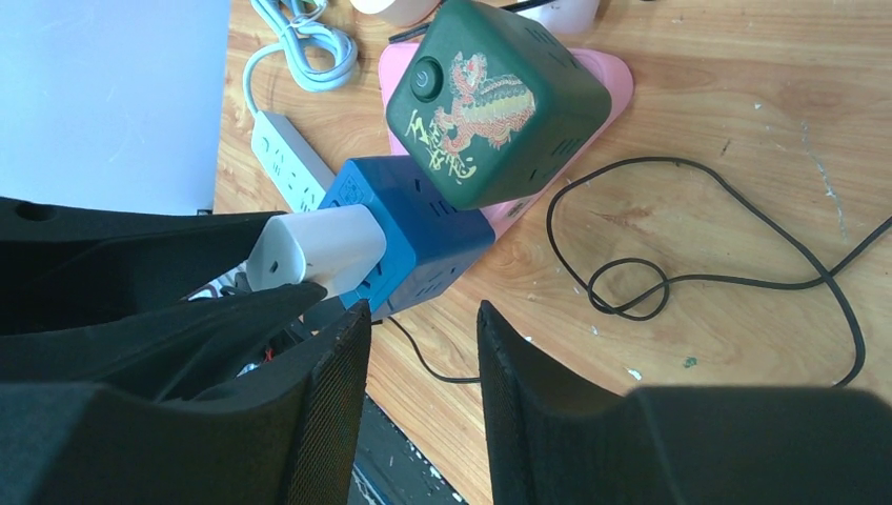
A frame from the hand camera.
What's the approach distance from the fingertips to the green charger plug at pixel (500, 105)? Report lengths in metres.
0.045 m
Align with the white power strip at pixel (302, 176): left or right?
Left
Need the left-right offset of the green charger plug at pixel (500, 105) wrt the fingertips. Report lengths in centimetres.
Right 2.4 cm
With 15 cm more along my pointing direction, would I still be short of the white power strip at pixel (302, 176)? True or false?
True
